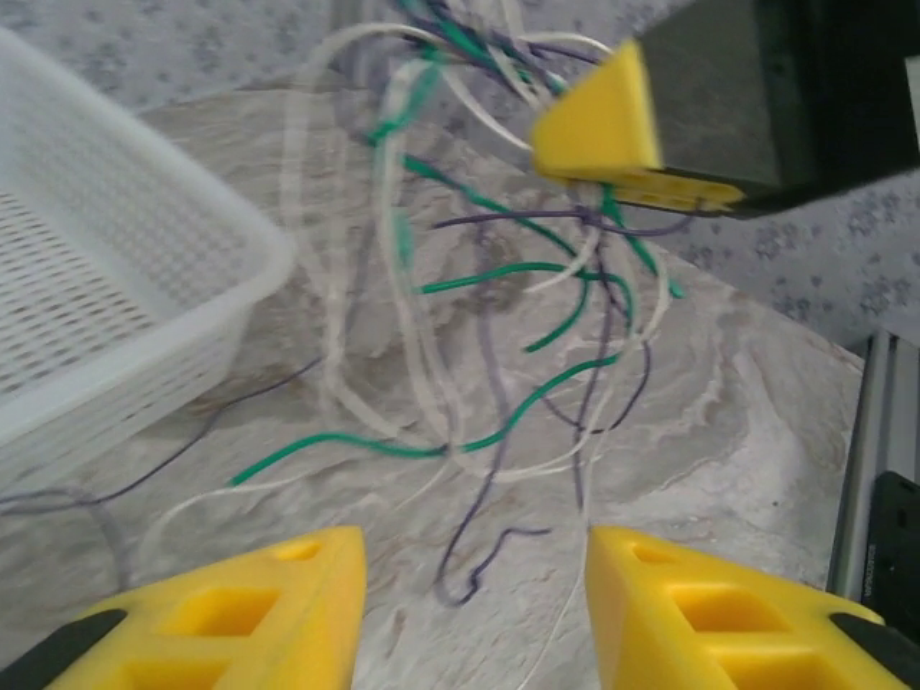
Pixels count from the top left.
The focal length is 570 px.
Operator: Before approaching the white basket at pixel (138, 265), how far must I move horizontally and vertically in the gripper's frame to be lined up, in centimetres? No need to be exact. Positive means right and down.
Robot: [-23, 4]
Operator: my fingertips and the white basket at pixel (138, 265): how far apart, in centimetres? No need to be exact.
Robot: 38
